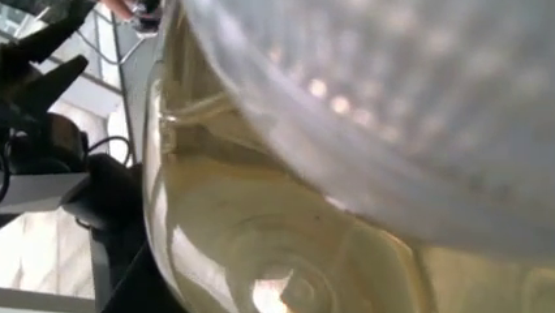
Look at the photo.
Operator: distance camera the surface at <4, 184>
Use cm. Round it. Just the number.
Robot: 40
Operator: From the camera, how far is the surface at <35, 308> (cm)? Round it. Just the number.
Robot: 119
Operator: If I'm looking through this camera, how far away is the surface at <100, 166> (cm)? Round it. Just the number.
Robot: 47
